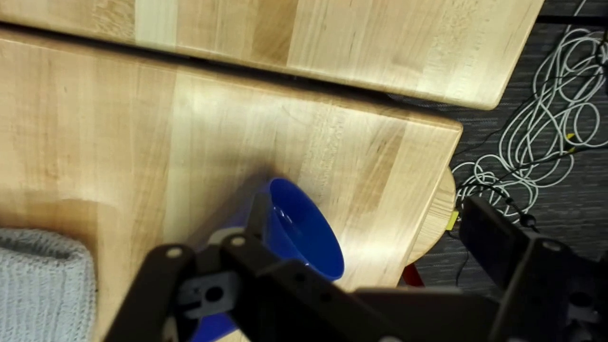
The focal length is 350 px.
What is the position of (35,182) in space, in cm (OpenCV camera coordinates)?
(-21.1, 0.9, 27.3)

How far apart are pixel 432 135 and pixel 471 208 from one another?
153 millimetres

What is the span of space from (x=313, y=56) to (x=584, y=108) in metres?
1.688

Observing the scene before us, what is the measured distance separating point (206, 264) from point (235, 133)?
177mm

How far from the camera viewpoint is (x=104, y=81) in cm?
24.9

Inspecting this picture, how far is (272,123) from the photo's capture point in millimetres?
275

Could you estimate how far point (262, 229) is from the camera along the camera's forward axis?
0.409 ft

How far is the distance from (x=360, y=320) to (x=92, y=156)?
0.268 metres

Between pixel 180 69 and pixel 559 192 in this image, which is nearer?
pixel 180 69

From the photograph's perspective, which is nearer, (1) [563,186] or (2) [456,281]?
(1) [563,186]

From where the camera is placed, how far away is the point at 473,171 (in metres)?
1.532

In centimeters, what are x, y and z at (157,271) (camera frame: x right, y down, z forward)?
(-4.1, 2.8, 9.6)

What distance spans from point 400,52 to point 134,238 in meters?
0.269

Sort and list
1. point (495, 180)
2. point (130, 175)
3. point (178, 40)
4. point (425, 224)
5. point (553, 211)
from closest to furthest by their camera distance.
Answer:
point (178, 40), point (130, 175), point (425, 224), point (495, 180), point (553, 211)

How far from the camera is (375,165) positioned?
299 mm

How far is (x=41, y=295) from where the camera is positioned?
0.278m

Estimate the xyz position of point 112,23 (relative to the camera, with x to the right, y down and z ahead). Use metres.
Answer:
(-0.129, -0.099, 0.234)

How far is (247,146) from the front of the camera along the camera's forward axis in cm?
28.1

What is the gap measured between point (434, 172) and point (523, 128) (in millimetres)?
1424

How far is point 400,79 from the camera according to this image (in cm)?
27.2

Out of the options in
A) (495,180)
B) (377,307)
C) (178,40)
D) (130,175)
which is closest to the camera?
(377,307)

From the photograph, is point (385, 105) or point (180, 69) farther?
point (385, 105)

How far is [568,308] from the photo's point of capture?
82mm
